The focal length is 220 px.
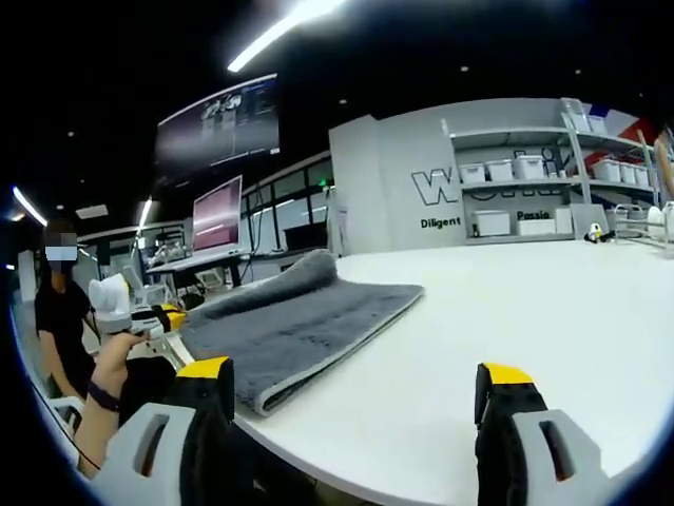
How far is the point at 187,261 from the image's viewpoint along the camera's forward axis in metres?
0.494

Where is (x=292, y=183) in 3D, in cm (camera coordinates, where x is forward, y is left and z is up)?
(446.9, 93.6, 144.9)

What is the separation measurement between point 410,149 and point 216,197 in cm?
272.3

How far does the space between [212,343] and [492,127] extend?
10.875 ft

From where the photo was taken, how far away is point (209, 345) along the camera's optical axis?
0.234 m

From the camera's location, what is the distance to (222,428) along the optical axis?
5.7 cm

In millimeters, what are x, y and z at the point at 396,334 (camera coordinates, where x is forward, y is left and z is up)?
(241, -68, -95)

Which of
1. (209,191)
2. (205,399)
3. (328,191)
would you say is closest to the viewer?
(205,399)

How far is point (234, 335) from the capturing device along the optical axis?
0.266m

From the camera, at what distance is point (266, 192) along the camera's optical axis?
4.943m

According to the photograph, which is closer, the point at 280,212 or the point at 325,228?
the point at 325,228

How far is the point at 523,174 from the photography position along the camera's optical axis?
59.88 inches

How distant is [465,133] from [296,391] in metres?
2.531

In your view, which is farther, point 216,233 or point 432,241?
point 432,241

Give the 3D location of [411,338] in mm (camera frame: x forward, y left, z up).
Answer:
(223, -82, -95)

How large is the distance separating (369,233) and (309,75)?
7.124 ft

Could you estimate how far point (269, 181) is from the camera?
4840mm

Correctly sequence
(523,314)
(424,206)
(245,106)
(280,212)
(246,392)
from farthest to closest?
1. (280,212)
2. (424,206)
3. (245,106)
4. (523,314)
5. (246,392)

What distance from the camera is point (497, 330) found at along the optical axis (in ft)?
0.616

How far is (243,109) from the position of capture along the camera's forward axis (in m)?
0.625

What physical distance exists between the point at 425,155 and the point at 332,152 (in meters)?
1.351

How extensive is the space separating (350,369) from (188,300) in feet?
1.703

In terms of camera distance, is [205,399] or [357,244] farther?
[357,244]
